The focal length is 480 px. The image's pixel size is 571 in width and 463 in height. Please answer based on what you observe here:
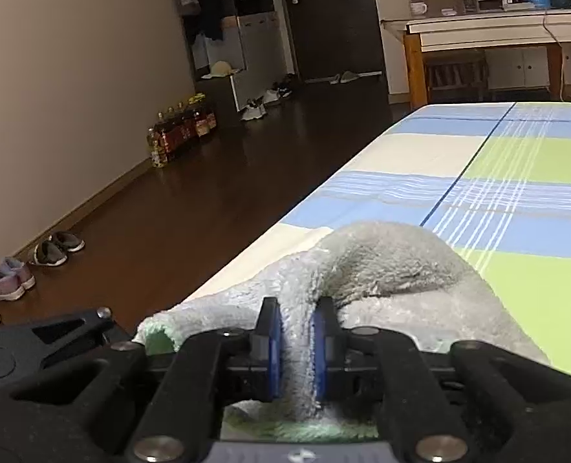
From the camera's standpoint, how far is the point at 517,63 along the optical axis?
9.857ft

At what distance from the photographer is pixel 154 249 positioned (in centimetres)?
208.7

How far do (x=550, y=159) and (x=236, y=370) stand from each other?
0.516 meters

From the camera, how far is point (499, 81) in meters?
3.079

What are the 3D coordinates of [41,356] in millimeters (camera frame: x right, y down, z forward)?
(-111, 59, 195)

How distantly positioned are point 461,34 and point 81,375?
7.756ft

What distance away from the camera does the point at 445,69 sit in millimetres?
3109

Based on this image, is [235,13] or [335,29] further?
[335,29]

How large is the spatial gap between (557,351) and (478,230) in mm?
165

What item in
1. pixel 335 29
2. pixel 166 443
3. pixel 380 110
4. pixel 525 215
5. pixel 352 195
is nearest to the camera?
pixel 166 443

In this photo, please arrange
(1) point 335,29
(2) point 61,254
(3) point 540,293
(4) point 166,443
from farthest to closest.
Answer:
(1) point 335,29
(2) point 61,254
(3) point 540,293
(4) point 166,443

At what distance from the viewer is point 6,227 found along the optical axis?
216.2cm

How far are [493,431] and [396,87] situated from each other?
399.5cm

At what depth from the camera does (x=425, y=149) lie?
60.8 centimetres

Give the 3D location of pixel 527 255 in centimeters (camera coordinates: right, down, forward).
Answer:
(18.6, 2.1, 33.8)

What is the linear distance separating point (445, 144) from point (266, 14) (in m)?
4.652

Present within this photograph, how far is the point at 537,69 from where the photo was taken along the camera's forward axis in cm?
296.7

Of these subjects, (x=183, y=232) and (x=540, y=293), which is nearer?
(x=540, y=293)

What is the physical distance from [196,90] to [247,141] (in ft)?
2.994

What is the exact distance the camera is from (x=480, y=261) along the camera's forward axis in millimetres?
348

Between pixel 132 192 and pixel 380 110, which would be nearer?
pixel 132 192

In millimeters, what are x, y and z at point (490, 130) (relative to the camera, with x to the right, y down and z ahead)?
(289, -141, 626)

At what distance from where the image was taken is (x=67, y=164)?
2569 mm
